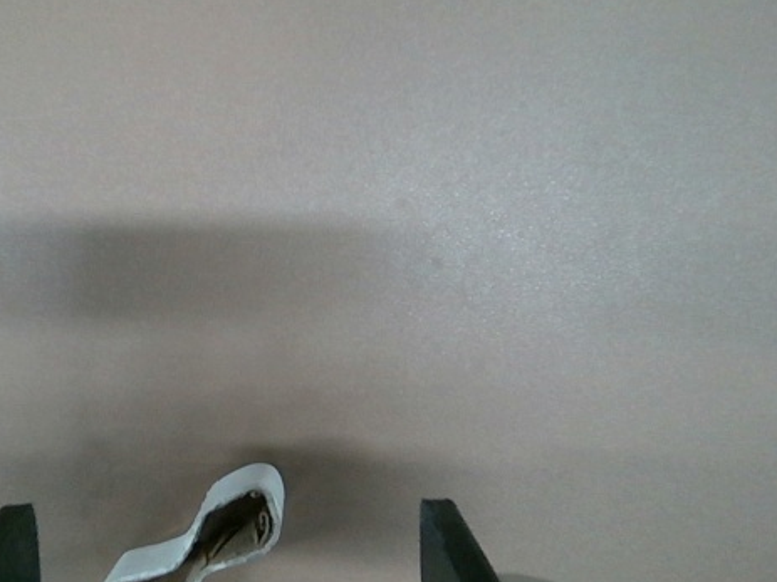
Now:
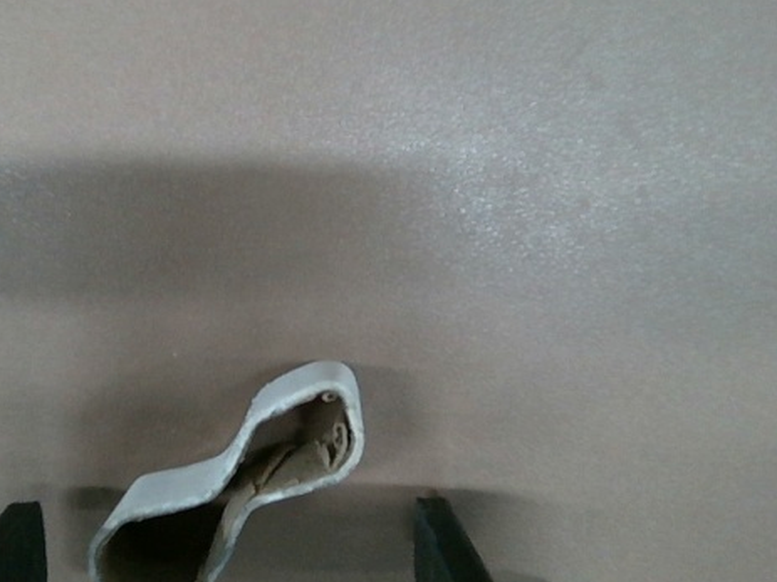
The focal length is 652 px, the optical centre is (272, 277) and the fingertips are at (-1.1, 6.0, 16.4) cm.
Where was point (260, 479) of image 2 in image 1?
[210, 552]
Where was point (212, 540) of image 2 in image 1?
out of view
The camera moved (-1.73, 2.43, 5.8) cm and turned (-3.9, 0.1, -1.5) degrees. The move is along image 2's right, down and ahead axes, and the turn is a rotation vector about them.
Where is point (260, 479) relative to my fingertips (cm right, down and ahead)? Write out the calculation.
Match in image 1: (210, 552)
Lens distortion: small
With the camera's turn undone = (210, 552) rotated by (3.9, -0.1, 1.5) degrees = (204, 499)
Parallax in x = 204 - 260 = -56 px
Pixels from centre = 204 - 272 = -68 px
Depth = (focal length × move right - pixels from centre × move ahead) / parallax = (652 × (-1.73) - (-68) × 5.8) / (-56) = (-1127.96 - (-394.4)) / (-56) = -733.56 / (-56) = 13.1 cm
Right of the camera = (x - centre x) × depth / focal length = (260 - 272) × 13.1 / 652 = -0.2 cm
Down from the camera = (y - centre y) × depth / focal length = (479 - 277) × 13.1 / 652 = 4.1 cm
From the fingertips = (right, down, depth) - fingertips = (-0.2, 4.1, 13.1) - (-1.1, 6.0, 16.4) = (0.9, -1.9, -3.3) cm
Between the fingers? no
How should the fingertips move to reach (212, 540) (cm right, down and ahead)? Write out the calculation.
Match in image 1: out of view, so can't triangulate
Estimated depth ≈ 14.5 cm
Right of the camera = (x - centre x) × depth / focal length = (212 - 272) × 14.5 / 652 = -1.3 cm
Down from the camera = (y - centre y) × depth / focal length = (540 - 277) × 14.5 / 652 = 5.8 cm
From the fingertips = (right, down, depth) - fingertips = (-1.3, 5.8, 14.5) - (-1.1, 6.0, 16.4) = (-0.2, -0.2, -1.9) cm
Between the fingers? yes
